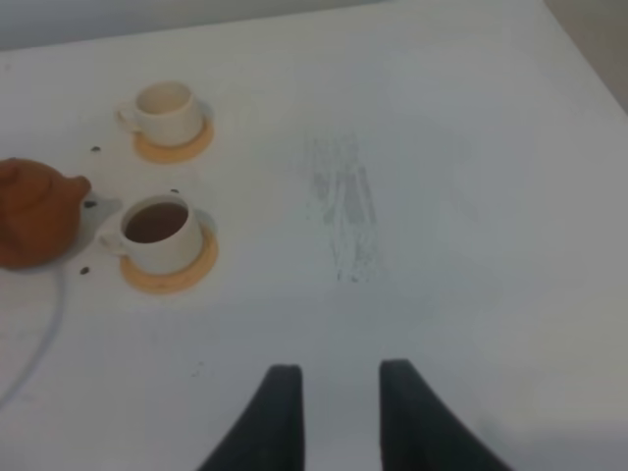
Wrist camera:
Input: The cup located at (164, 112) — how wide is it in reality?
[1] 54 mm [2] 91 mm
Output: 1
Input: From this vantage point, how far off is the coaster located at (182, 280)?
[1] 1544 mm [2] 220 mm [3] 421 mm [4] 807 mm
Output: 3
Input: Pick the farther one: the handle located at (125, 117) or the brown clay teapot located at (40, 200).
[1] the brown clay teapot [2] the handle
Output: 2
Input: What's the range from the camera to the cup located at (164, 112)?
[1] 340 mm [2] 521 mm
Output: 2
